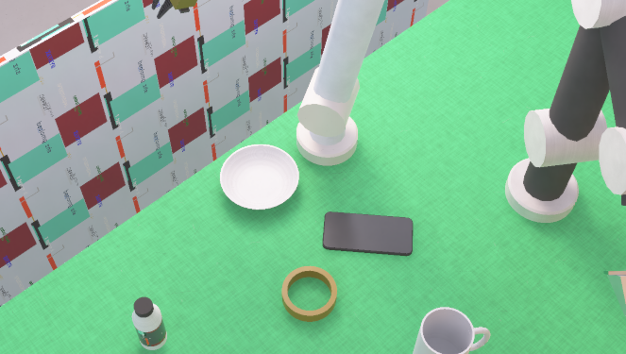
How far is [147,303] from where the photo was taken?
1335mm

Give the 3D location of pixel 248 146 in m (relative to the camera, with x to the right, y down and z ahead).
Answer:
(-0.122, -0.057, 1.621)

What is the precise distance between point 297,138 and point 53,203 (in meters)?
0.604

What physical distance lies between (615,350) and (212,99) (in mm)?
1064

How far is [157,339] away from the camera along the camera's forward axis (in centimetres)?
139.2

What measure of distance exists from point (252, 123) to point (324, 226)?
743mm

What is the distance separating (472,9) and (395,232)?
0.609 m

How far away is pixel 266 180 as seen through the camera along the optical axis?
161.2 cm

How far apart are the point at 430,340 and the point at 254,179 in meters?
0.443

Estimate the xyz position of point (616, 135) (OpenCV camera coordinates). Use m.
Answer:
(0.427, -0.059, 1.221)

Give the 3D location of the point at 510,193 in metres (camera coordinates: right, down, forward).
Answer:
(0.361, 0.029, 1.577)

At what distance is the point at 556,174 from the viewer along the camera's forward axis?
1.491 meters

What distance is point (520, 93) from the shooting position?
1.749 metres

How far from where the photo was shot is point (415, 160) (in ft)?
5.416

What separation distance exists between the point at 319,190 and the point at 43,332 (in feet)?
1.813

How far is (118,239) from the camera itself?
1.538 metres

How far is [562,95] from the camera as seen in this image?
53.48 inches

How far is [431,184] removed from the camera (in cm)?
161.9
